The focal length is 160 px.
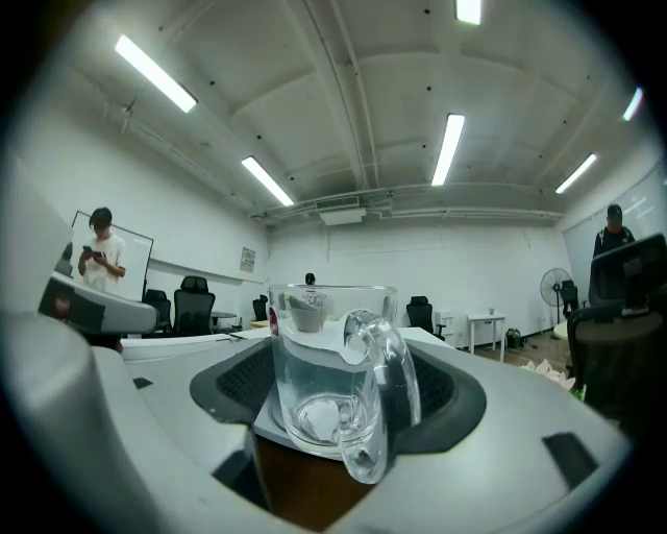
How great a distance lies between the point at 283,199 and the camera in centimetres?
282.6

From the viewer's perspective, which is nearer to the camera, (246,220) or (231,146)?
(231,146)

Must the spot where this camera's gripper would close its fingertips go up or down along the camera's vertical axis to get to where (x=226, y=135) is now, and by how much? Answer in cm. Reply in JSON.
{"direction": "up", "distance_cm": 200.6}

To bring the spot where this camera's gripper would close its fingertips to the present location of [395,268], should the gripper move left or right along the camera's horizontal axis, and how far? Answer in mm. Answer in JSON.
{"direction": "right", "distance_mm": 1395}

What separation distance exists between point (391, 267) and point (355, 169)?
2.195m

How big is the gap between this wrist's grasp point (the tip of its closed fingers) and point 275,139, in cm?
316.0

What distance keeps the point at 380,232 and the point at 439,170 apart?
194.0cm

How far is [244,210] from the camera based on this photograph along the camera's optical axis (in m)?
3.673

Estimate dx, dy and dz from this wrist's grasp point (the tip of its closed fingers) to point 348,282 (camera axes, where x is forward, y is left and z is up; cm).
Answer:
(357.8, -36.5, -34.8)

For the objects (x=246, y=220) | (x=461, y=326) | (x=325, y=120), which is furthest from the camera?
(x=246, y=220)

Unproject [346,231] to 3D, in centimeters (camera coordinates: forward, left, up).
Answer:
(398.4, -33.7, 87.7)

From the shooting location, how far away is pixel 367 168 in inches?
114.16

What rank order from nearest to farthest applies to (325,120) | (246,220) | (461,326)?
1. (325,120)
2. (461,326)
3. (246,220)

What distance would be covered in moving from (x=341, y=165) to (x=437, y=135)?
74.23 inches

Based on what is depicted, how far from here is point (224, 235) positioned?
316.4cm

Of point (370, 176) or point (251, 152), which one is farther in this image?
point (370, 176)

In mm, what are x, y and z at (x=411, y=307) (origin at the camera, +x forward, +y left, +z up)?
(2798, -1493, -807)

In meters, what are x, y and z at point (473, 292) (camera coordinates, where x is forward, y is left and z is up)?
(2.687, -2.991, -0.585)

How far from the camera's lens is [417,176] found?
3.043 metres

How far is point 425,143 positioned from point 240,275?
4930mm

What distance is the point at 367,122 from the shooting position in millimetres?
1814

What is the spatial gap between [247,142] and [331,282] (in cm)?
331.0

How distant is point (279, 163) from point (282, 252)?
7.995 ft

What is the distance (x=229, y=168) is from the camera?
253.0cm

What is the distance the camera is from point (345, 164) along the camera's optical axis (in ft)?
9.125

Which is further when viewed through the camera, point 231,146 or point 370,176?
point 370,176

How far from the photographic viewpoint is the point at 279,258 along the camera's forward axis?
14.569 ft
